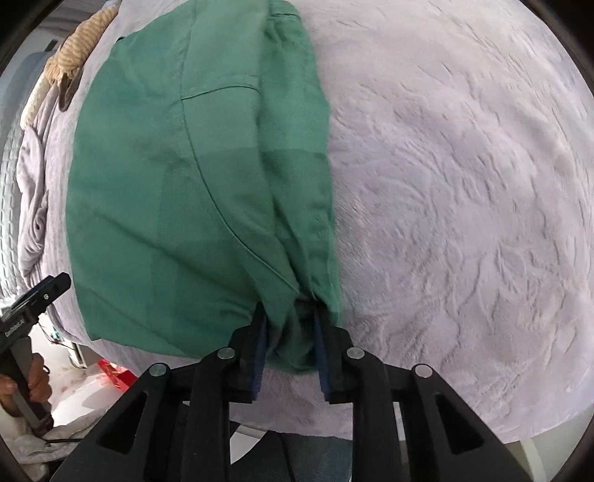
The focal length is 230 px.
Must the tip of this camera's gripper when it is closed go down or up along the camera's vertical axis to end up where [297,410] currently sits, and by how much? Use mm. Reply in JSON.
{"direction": "down", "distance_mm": 62}

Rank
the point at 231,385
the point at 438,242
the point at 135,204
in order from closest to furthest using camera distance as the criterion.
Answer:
the point at 231,385
the point at 438,242
the point at 135,204

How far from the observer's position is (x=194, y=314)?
0.113m

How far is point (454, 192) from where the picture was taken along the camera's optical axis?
79mm

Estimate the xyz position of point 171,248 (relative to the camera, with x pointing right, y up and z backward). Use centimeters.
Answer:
(-6.2, 0.2, -10.9)

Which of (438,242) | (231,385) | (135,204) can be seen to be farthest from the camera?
(135,204)

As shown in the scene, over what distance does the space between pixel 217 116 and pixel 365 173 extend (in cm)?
7.3

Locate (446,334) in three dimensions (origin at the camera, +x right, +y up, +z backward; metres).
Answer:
(0.073, -0.039, -0.084)

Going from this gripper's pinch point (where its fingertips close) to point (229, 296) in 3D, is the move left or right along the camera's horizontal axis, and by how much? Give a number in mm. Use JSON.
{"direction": "left", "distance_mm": 31}

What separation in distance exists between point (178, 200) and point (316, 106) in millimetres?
83

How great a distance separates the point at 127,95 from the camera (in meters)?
0.102

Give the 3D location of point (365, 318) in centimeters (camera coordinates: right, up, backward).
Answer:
(3.5, -3.1, -9.9)

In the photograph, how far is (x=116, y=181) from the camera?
0.112 meters

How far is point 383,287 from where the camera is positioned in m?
0.095

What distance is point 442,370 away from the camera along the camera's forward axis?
0.084 m

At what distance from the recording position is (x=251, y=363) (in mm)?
66

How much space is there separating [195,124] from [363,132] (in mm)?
81

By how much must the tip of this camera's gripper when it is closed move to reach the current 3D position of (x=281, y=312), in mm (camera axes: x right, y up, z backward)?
(-4, 12, 37)

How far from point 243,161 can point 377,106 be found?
7.0 cm

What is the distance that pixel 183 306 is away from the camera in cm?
11.4

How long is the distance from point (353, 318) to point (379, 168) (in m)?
0.070

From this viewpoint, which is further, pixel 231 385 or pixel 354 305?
pixel 354 305

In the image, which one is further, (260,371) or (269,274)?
(269,274)

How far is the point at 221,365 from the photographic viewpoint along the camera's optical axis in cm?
6.4

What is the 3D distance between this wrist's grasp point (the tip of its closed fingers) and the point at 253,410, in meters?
0.079

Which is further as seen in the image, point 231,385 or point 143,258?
point 143,258

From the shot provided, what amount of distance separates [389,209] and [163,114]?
12.8cm
